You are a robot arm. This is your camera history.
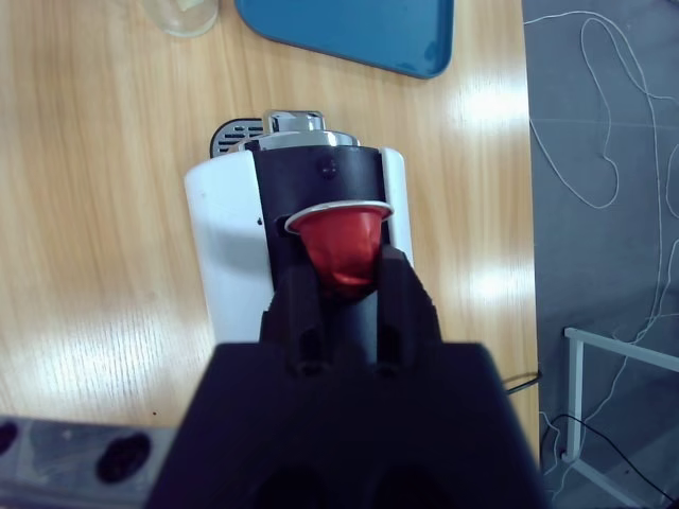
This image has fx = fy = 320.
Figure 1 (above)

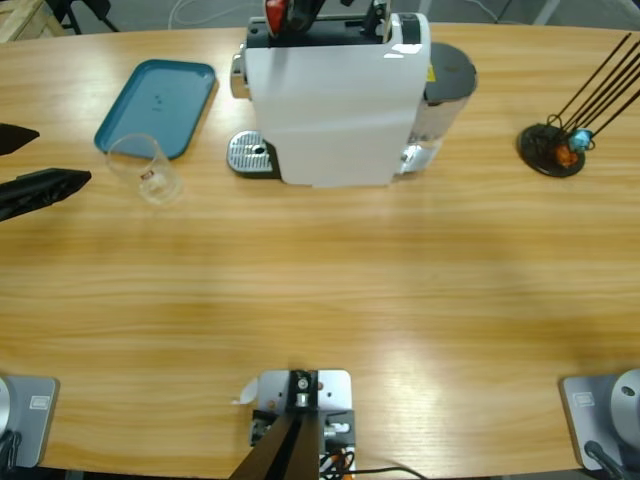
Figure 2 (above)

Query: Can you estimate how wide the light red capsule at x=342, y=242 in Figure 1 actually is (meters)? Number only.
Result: 0.034
